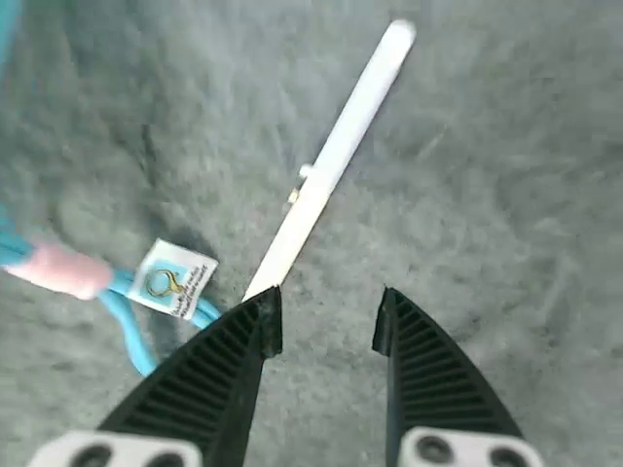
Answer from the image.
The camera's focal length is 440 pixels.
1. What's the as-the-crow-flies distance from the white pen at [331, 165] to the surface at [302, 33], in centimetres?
5.3 centimetres
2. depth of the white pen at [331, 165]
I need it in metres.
0.179 metres
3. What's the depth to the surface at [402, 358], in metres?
0.100 metres
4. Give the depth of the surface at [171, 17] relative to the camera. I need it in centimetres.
17.1 centimetres
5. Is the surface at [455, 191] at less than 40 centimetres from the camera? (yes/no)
Yes
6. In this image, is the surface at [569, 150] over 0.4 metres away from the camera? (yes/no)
No
